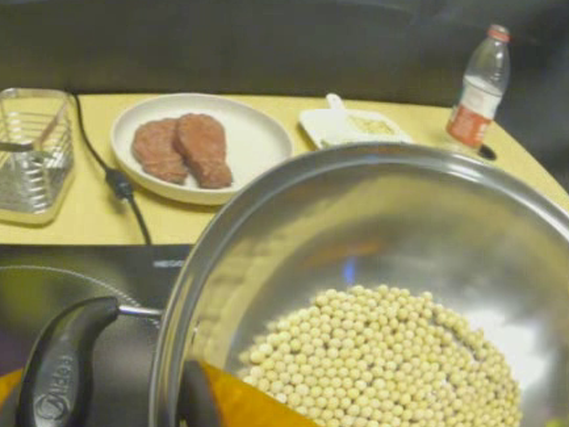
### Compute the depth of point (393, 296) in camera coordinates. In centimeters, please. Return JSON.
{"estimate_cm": 23.9}

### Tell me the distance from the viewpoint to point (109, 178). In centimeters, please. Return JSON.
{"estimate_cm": 33.7}

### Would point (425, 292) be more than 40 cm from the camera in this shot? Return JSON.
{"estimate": false}

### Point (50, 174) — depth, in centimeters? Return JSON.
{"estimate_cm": 30.1}

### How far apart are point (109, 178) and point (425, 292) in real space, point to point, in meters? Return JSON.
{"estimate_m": 0.271}

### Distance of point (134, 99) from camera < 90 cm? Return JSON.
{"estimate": true}

